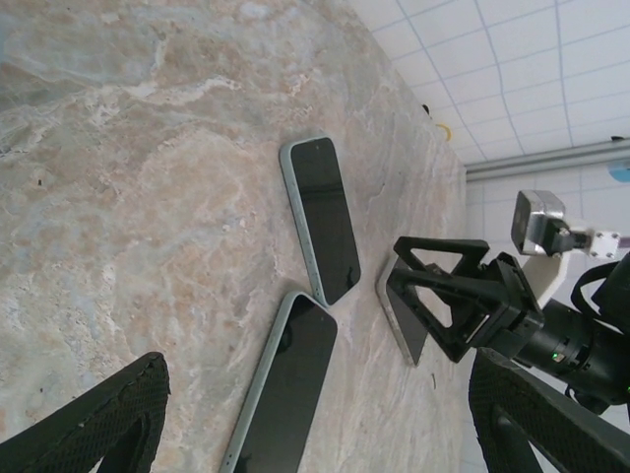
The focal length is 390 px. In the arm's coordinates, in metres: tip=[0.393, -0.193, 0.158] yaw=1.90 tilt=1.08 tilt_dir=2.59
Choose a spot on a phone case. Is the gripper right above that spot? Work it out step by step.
Phone case: at (246, 416)
Where the gripper would land: (58, 331)
Error right in the image ≈ 0.117 m
Error up in the image ≈ -0.068 m
Image right, in the arm's axes = (cos(yaw), sin(yaw)) = (cos(1.90), sin(1.90)) = (-0.323, 0.946)
Image up, in the arm's axes = (-sin(yaw), cos(yaw)) = (-0.946, -0.323)
Move = error right × image right + error up × image up = 0.117 × (-0.323, 0.946) + (-0.068) × (-0.946, -0.323) = (0.027, 0.133) m
Target = tip + move = (0.393, -0.193) + (0.027, 0.133) = (0.420, -0.060) m
Length of the move = √(0.027² + 0.133²) = 0.136 m
Lined up (within 0.02 m)? 0.136 ≥ 0.02, so no
